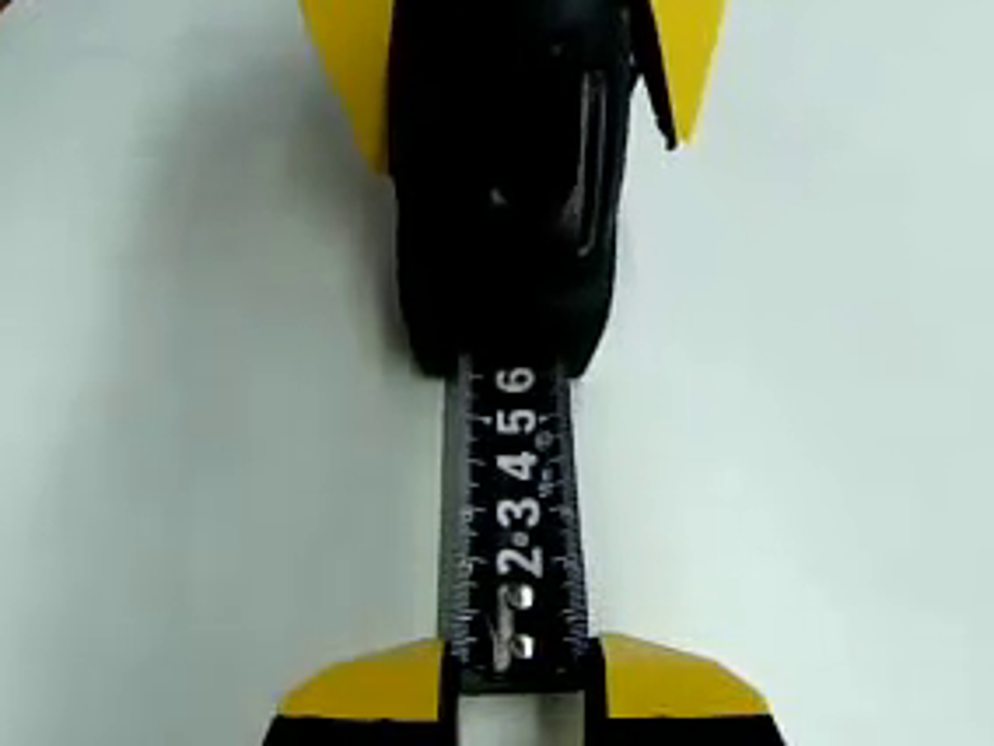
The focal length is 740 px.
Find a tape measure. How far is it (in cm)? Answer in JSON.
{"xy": [516, 618], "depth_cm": 11.8}
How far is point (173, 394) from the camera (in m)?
0.160
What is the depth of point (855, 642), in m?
0.124
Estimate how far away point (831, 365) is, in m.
0.167
